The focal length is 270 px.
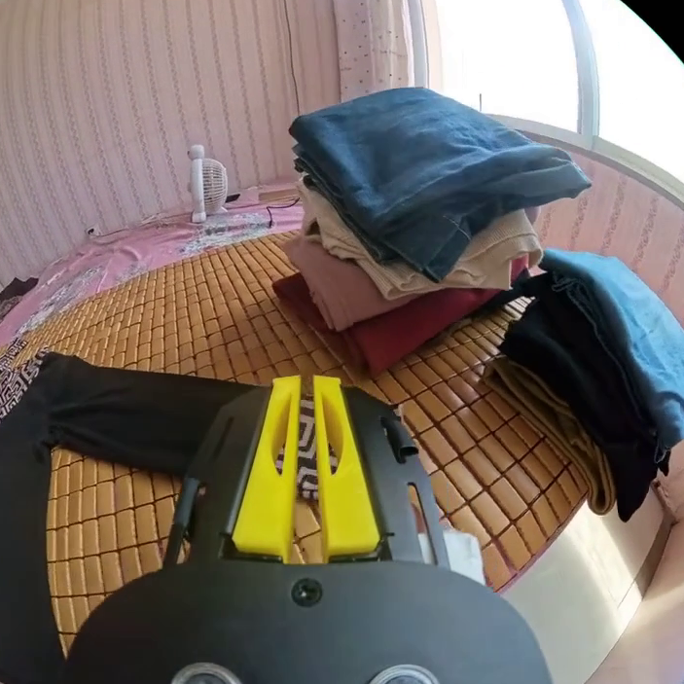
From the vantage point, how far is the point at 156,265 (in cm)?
58.1

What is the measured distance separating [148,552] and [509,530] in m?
0.29

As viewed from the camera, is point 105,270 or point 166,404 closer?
point 166,404

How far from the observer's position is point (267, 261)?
1.742 feet

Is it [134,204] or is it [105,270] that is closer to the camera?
[105,270]

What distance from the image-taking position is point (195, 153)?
74.1 centimetres

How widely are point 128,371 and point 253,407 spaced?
311mm

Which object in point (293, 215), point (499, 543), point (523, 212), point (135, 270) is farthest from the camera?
point (293, 215)

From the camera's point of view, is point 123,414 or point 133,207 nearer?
point 123,414

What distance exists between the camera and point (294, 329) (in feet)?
1.17

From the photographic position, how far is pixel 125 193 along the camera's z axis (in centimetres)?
100.9

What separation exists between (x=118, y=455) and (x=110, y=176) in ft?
4.93

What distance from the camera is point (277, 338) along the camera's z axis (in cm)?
34.5

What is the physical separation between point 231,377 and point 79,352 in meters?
0.33

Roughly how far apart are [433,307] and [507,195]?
0.446 feet

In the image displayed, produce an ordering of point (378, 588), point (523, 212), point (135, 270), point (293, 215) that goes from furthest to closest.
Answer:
point (293, 215), point (135, 270), point (523, 212), point (378, 588)

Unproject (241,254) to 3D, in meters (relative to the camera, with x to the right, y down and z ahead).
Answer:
(-0.216, -0.199, 0.568)

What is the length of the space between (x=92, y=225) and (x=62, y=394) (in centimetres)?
134.3

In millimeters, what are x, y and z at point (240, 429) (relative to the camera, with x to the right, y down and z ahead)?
(-33, 28, 82)

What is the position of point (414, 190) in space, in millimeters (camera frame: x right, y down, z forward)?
(64, -129, 215)

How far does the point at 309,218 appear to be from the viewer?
0.32 meters

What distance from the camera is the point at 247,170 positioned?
1362 mm

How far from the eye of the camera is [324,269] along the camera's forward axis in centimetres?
28.3
